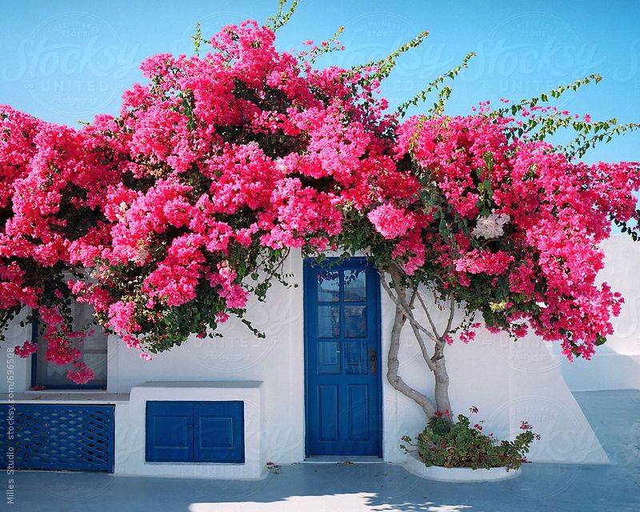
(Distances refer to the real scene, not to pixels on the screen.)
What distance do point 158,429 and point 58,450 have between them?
3.37ft

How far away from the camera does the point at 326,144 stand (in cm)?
523

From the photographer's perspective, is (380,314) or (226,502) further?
(380,314)

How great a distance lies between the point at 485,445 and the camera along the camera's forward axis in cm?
606

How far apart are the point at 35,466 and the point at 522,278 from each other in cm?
498

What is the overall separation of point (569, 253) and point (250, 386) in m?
3.23

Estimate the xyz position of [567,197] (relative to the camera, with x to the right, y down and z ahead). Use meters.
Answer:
(1.93, -0.46, 5.03)

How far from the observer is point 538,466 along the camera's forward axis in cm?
650

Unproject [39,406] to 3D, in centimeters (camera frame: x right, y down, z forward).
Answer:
(-278, 149, 638)

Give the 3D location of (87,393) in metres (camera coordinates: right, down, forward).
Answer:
(-2.48, 1.46, 6.88)

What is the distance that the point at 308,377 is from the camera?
686 centimetres

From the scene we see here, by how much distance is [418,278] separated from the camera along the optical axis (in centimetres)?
601

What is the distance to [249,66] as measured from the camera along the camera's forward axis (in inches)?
227

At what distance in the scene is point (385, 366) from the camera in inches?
264

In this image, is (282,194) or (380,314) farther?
(380,314)

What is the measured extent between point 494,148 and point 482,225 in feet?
2.21

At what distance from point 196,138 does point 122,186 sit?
2.50 feet

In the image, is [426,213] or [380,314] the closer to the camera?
[426,213]

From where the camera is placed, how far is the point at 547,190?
516 centimetres

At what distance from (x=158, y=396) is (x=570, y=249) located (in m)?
4.01

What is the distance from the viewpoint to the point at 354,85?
6180mm
